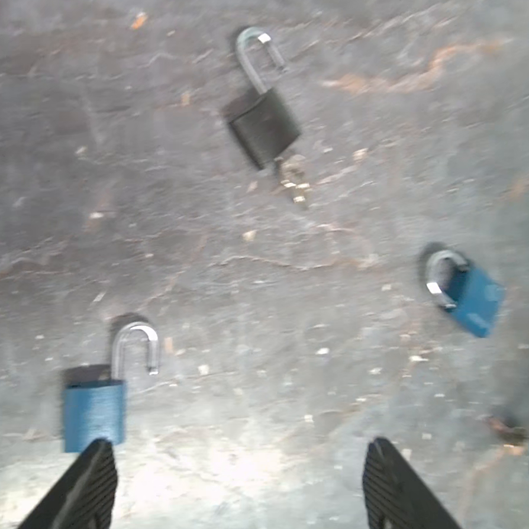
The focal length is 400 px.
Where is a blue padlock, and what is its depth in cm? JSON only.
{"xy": [472, 297], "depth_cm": 25.8}
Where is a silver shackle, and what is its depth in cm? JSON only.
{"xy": [251, 33], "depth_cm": 21.2}
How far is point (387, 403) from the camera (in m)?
0.24
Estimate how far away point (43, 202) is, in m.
0.17
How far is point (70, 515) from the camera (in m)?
0.08
